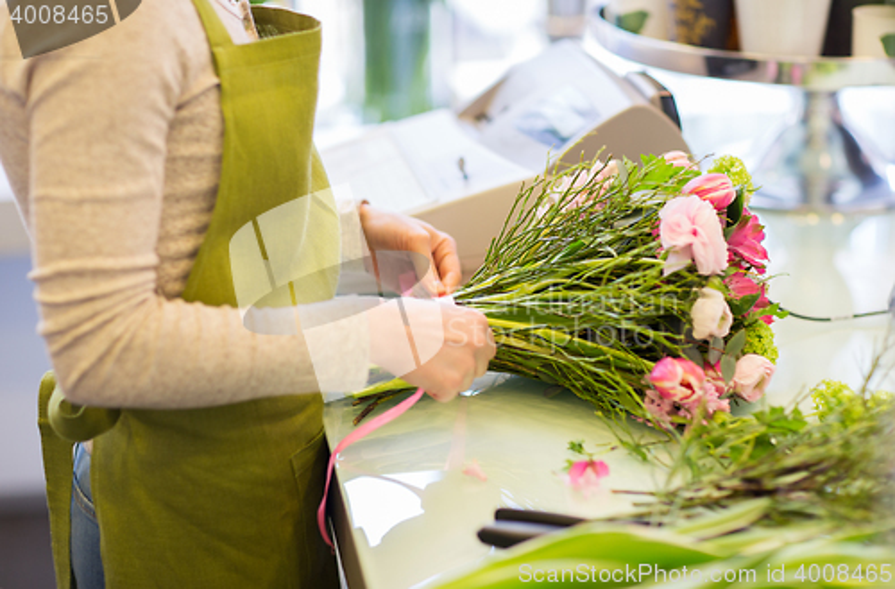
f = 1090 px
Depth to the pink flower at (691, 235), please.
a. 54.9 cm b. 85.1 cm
b

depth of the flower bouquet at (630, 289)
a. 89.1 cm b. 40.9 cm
a

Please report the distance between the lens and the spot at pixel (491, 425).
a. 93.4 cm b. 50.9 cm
a

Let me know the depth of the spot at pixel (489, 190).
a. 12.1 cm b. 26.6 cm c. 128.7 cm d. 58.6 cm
c

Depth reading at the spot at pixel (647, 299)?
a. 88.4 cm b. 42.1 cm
a

